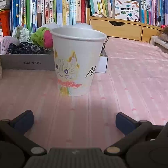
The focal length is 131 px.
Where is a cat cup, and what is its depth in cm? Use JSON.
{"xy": [76, 63], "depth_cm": 16.3}
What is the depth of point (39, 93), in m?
0.19
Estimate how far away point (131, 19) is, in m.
0.49
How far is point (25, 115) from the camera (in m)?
0.12
